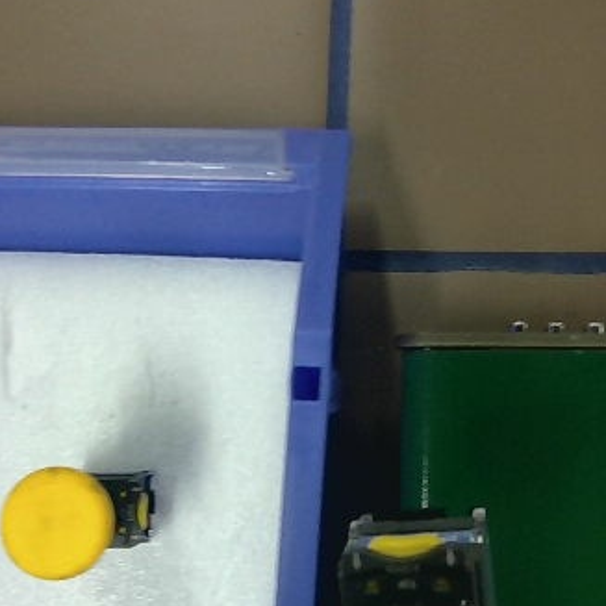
[request] Could you tell me the width of the yellow-capped push button at 58,525? Round it.
[reply] 4 centimetres
[request] What depth does the camera see the yellow-capped push button at 58,525 at? Round it.
[reply] 29 centimetres
